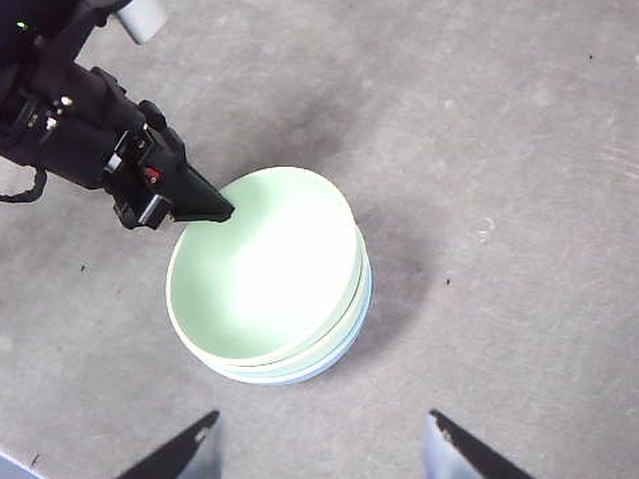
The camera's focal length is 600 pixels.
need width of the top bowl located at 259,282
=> 136 millimeters
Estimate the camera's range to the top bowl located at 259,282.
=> 431 millimeters
